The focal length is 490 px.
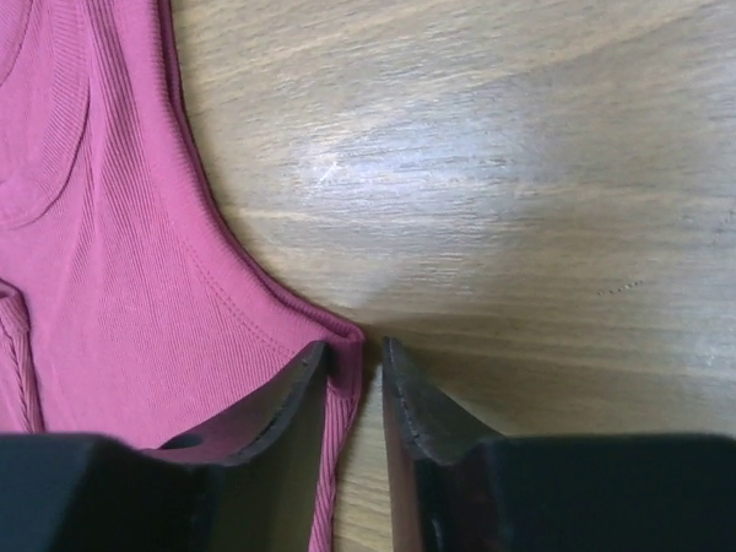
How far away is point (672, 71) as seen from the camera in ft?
0.327

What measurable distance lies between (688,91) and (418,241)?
0.070 meters

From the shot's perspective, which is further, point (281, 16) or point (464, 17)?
point (281, 16)

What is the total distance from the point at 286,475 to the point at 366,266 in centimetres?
9.0

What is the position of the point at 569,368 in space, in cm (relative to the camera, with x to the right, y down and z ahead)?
(5.3, 2.4, 12.6)

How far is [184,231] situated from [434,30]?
11.2 cm

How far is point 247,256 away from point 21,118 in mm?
132

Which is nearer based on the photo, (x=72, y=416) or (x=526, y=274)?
(x=526, y=274)

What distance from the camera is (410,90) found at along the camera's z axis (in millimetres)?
127

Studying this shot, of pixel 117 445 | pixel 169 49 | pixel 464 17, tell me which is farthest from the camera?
pixel 169 49

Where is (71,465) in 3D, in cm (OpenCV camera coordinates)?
(-2.0, 1.3, 3.3)

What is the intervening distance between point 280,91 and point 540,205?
0.271ft

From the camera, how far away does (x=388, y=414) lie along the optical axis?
0.284ft

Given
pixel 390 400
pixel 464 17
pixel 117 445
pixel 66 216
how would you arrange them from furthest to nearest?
pixel 66 216 → pixel 464 17 → pixel 390 400 → pixel 117 445

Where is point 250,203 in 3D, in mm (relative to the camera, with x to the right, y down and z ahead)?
(-39, -24, 162)

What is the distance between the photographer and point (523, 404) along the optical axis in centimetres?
13.5

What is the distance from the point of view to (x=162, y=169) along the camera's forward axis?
0.176 m

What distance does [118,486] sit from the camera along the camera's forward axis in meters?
0.032

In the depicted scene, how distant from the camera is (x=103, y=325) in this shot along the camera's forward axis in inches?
8.80

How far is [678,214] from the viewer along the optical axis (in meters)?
0.106

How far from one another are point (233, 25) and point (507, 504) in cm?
15.6

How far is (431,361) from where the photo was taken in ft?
0.477

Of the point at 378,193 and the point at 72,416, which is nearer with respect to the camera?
the point at 378,193
